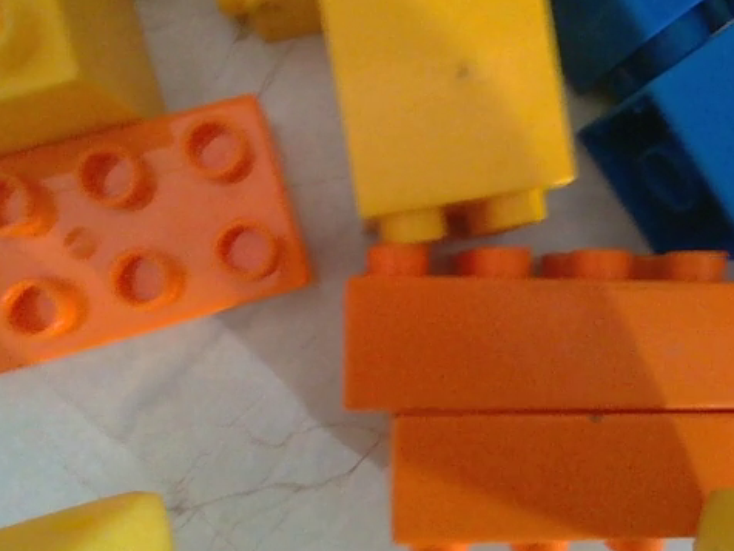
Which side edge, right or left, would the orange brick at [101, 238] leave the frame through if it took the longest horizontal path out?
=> right
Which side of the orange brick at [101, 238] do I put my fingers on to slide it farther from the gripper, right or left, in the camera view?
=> right
